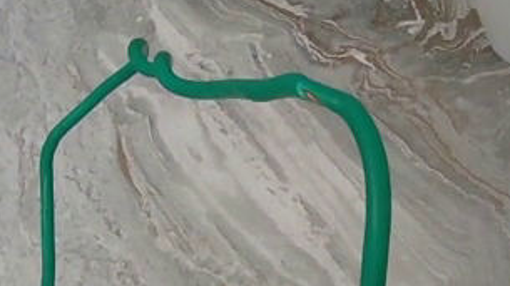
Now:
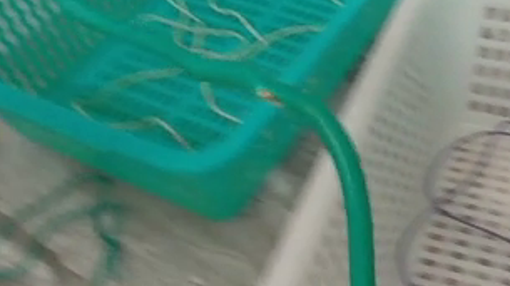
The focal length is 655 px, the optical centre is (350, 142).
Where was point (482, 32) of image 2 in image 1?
out of view
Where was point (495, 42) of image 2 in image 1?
out of view
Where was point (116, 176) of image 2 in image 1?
out of view
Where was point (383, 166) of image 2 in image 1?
out of view
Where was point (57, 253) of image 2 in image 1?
out of view
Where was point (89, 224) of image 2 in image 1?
out of view
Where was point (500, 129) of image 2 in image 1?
out of view
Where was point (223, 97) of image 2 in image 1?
out of view
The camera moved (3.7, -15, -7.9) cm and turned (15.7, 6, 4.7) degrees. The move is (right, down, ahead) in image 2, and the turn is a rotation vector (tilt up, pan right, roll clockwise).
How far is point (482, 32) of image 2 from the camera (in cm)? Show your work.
Match in image 1: out of view, so can't triangulate
Depth ≈ 42.9 cm
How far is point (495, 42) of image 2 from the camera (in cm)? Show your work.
Match in image 1: out of view, so can't triangulate
Depth ≈ 43.0 cm
